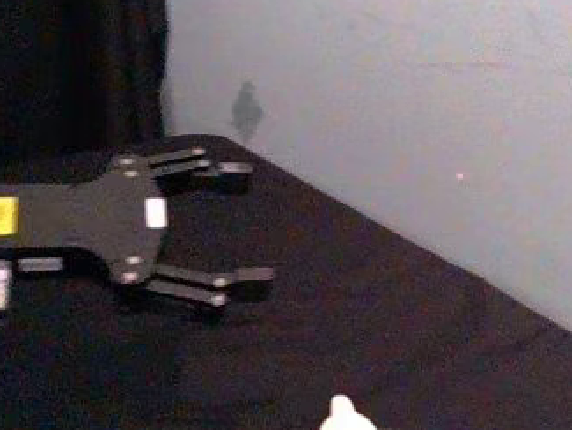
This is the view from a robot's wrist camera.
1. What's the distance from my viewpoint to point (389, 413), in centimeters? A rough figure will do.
I'd estimate 41 cm.
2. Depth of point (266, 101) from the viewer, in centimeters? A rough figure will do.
77 cm or so.
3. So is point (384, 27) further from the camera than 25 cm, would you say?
yes
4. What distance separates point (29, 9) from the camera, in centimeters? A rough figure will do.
Point (29, 9) sits about 89 cm away.
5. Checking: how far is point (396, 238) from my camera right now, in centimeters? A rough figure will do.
I'd say 61 cm.
